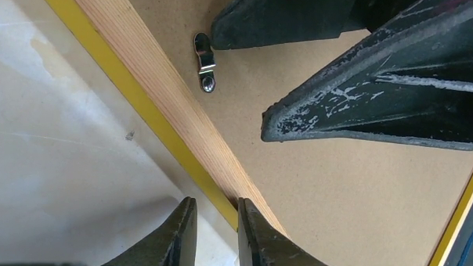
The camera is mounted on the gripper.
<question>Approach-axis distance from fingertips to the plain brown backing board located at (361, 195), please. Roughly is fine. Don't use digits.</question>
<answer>five centimetres</answer>
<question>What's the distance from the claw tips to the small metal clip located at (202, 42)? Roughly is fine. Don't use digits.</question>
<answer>seven centimetres</answer>
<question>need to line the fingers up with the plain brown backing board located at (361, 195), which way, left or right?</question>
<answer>right</answer>
